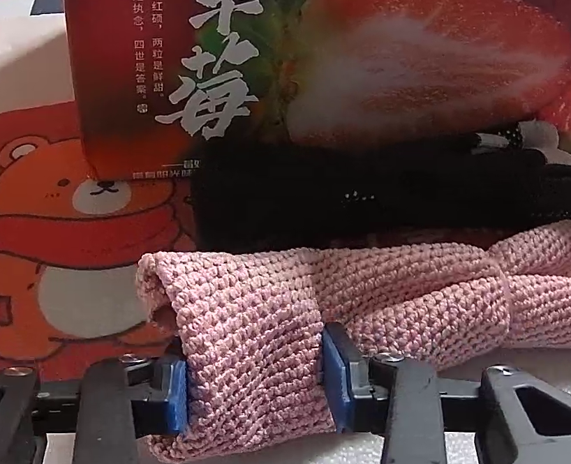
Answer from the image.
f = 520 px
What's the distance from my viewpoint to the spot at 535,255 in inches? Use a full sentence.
The spot at 535,255 is at a depth of 7.6 inches.

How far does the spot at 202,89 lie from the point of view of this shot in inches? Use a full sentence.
The z-distance from the camera to the spot at 202,89 is 8.0 inches.

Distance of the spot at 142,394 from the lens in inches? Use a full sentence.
Relative to the camera, the spot at 142,394 sits at a depth of 3.8 inches.

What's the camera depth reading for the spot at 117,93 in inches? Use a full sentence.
Measured from the camera, the spot at 117,93 is 7.7 inches away.

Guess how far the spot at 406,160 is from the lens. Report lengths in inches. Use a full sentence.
The camera sees the spot at 406,160 at a depth of 8.4 inches.

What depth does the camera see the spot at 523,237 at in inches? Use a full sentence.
The distance from the camera to the spot at 523,237 is 7.8 inches.

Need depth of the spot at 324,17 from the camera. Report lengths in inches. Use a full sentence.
The estimated depth of the spot at 324,17 from the camera is 7.6 inches.

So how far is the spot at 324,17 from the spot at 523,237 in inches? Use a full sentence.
From the spot at 324,17 to the spot at 523,237 it is 4.7 inches.

